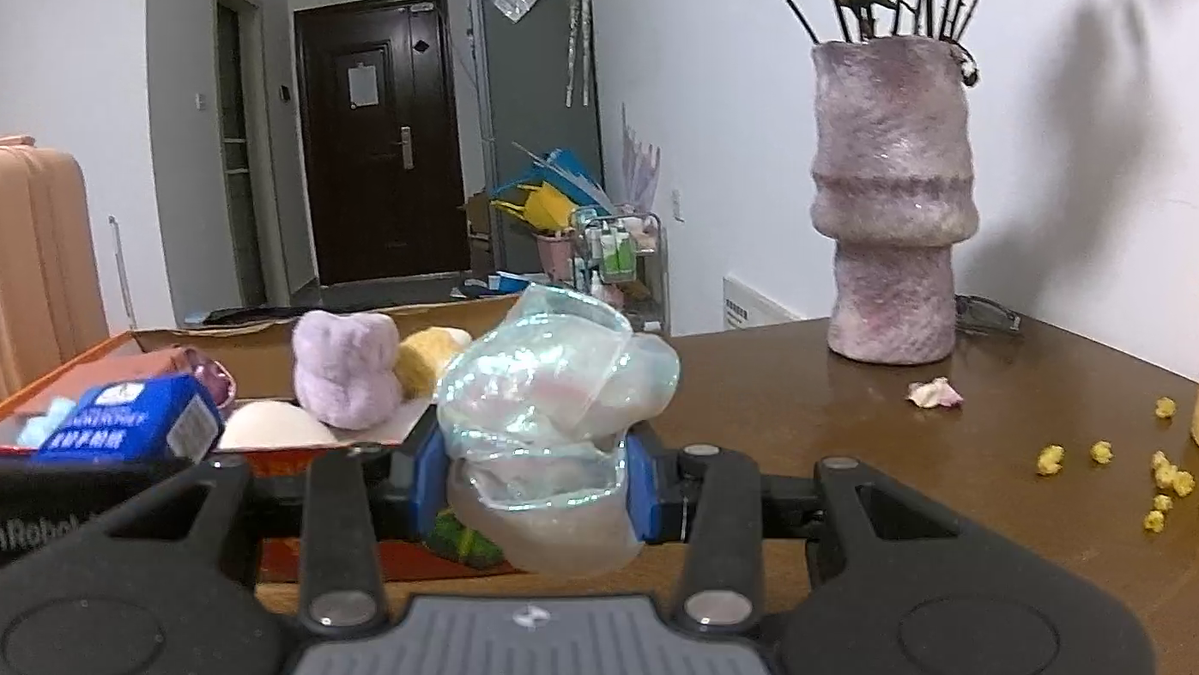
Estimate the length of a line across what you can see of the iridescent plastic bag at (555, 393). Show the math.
Real size ≈ 6.2 cm
Edge pixels: (516, 565), (578, 293)
Size in pixels = sqrt((578 - 516)^2 + (565 - 293)^2) = 279 px
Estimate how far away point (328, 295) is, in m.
4.559
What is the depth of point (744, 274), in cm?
135.2
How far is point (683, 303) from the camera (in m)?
1.867
